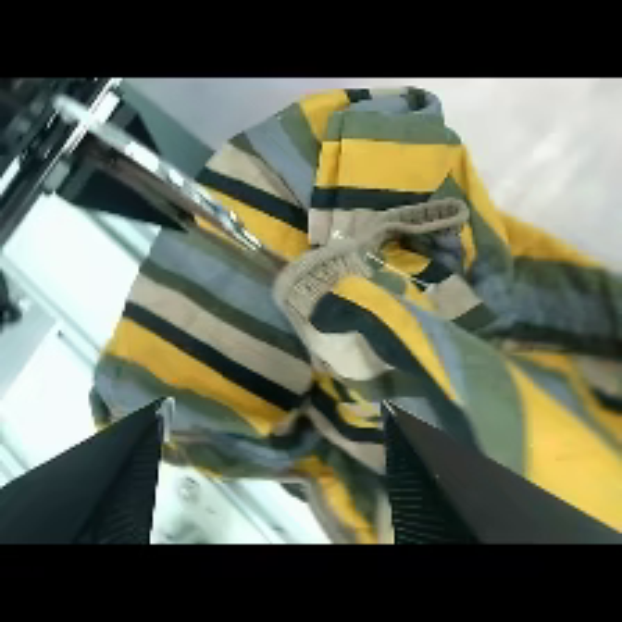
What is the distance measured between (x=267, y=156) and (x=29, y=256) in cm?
23.7

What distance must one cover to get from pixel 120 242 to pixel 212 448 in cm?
17.8

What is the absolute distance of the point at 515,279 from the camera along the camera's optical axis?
401 mm

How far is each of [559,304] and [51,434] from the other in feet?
1.34

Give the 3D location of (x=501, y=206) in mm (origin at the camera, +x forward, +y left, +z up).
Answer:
(412, -149, 89)

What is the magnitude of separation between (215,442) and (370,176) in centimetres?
21.3

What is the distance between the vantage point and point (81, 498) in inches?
2.95

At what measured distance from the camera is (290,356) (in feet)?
1.47

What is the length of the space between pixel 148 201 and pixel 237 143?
13.9 centimetres

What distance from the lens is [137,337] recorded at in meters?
0.48

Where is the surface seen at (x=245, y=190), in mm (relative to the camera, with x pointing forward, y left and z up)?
(440, 17, 107)

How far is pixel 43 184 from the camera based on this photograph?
0.29 meters

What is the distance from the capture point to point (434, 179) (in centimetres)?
38.9

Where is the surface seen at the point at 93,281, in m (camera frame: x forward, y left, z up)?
(0.516, 0.143, 0.051)

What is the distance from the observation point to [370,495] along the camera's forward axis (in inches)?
16.94

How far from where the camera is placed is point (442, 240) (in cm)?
37.5

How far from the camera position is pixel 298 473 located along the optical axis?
0.46 m

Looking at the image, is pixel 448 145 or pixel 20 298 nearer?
pixel 448 145

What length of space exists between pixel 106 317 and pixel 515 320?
1.006 ft

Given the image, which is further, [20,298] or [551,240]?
[20,298]
